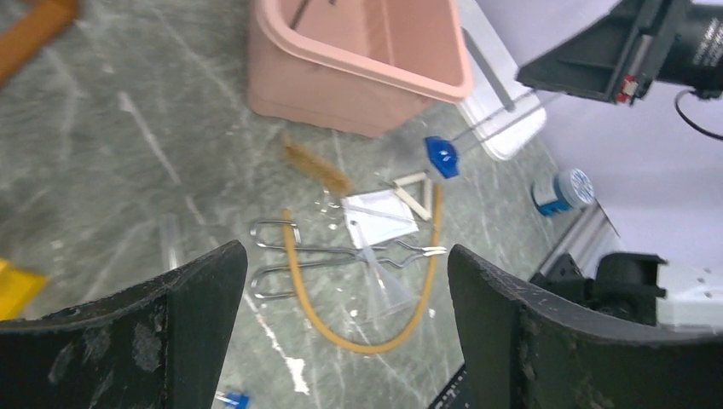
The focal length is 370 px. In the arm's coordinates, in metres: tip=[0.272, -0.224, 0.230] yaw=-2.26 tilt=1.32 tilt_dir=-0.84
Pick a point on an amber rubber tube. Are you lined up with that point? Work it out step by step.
Amber rubber tube: pixel (349, 345)
Where the gripper would land, going straight down: (227, 308)
Error right in the picture ~ 0.121 m
Error up in the picture ~ -0.027 m
Picture right, in the arm's axes = (cos(yaw), sin(yaw)) = (cos(-2.26), sin(-2.26)) = (-0.636, -0.772)
Picture up, in the arm's axes = (-sin(yaw), cos(yaw)) = (0.772, -0.636)
Move = error right * picture right + error up * picture up = 0.121 * (-0.636, -0.772) + (-0.027) * (0.772, -0.636) = (-0.098, -0.076) m
Target = tip + move = (0.272, -0.224) + (-0.098, -0.076) = (0.174, -0.300) m
Length of the move = sqrt((-0.098)**2 + (-0.076)**2) = 0.124 m
Lined up (within 0.02 m)? 0.124 >= 0.02, so no
